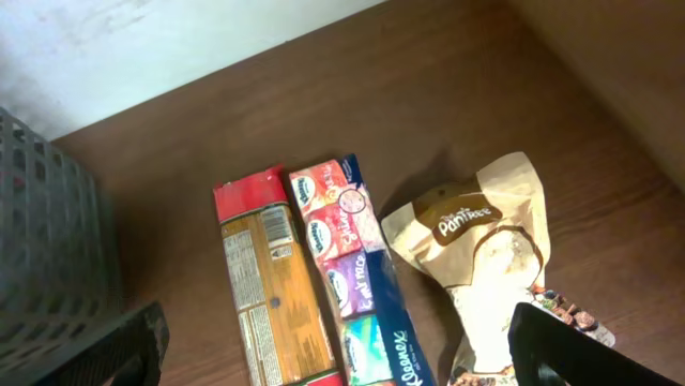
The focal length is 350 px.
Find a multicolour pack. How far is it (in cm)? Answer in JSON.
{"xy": [381, 350], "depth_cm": 28.2}
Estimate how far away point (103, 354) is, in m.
0.070
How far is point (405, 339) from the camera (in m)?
0.285
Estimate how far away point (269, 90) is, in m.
0.502
